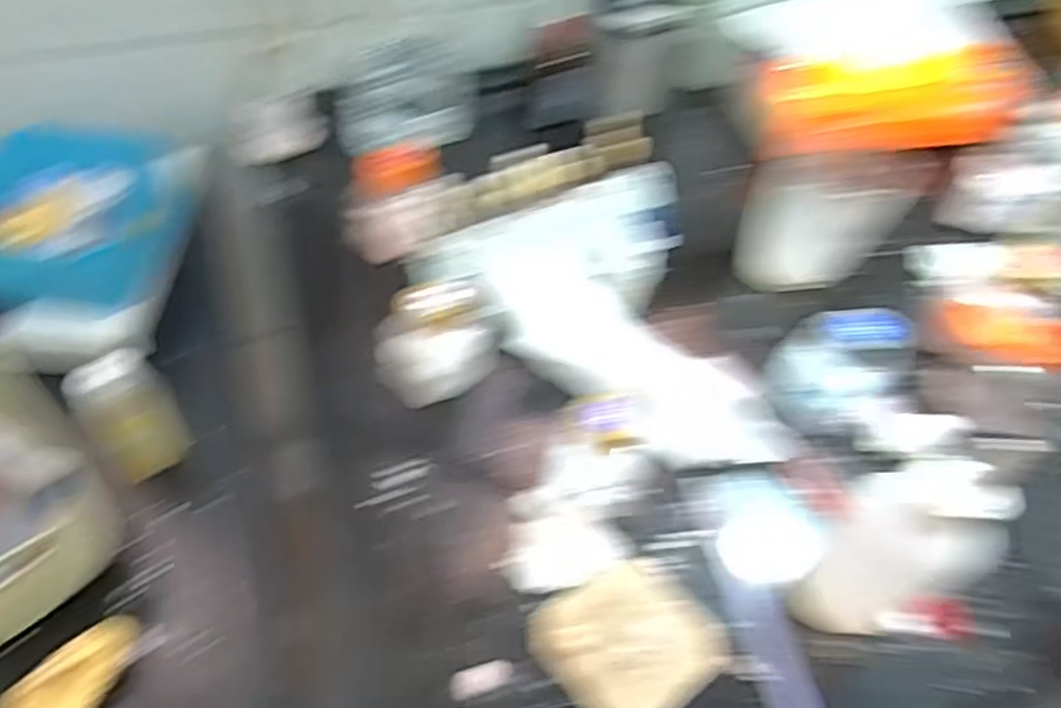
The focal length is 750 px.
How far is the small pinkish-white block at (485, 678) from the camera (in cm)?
36.0
